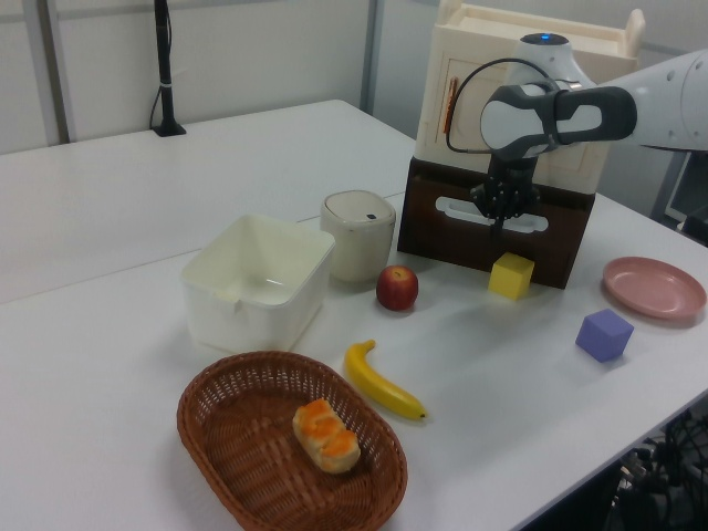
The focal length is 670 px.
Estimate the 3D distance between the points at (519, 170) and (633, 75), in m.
0.33
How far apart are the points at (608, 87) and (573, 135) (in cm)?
7.0
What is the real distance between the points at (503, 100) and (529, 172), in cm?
21.9
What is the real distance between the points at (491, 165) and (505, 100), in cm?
21.9
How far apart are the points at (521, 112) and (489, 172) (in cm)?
25.0
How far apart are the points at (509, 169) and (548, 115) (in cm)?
25.0
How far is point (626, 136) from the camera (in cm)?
76.8
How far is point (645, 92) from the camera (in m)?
0.74
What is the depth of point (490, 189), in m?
1.14
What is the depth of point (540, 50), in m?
0.95
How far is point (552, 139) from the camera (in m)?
0.85
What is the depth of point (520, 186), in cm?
113.6
